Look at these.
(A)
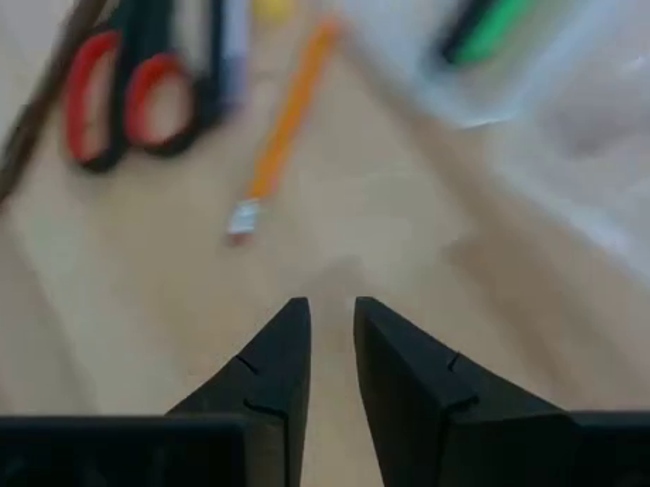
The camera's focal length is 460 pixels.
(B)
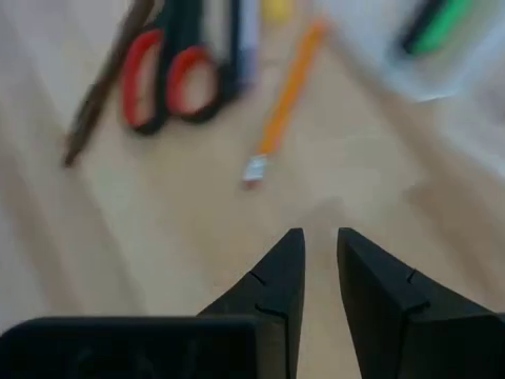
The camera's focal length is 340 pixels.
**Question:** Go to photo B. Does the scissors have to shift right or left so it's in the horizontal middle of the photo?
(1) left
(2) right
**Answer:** 2

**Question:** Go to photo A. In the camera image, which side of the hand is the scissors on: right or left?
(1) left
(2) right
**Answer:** 1

